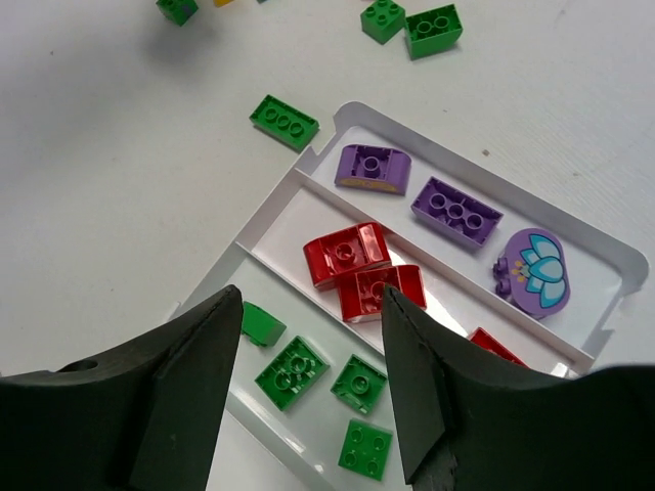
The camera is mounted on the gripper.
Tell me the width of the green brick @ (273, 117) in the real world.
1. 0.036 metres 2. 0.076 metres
1
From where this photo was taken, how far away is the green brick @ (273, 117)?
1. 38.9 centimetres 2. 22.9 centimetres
1
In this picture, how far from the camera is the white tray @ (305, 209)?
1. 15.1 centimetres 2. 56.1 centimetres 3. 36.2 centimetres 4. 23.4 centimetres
3
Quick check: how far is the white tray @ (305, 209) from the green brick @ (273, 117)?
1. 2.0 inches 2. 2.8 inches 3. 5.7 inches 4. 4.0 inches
4
